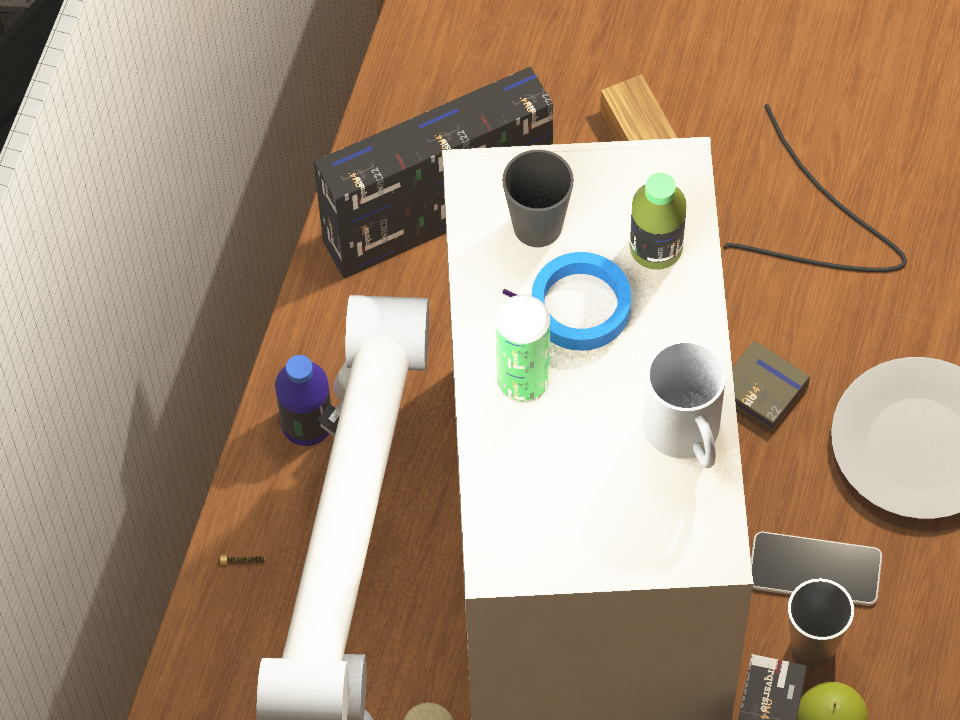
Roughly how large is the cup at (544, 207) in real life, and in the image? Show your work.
Physical size ≈ 10.1 cm
Edges: (530, 150), (553, 242)
Apparent size = √((553 - 530)² + (242 - 150)²) = 95 px
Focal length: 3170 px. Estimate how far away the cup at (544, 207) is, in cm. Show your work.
Distance = focal length × physical size / apparent size = 3170 × 10.1 / 95 = 337.0 cm
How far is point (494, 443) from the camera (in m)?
3.163
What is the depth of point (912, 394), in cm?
374.1
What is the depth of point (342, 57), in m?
4.686
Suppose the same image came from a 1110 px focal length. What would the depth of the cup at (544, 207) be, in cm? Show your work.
Distance = focal length × physical size / apparent size = 1110 × 10.1 / 95 = 118.0 cm
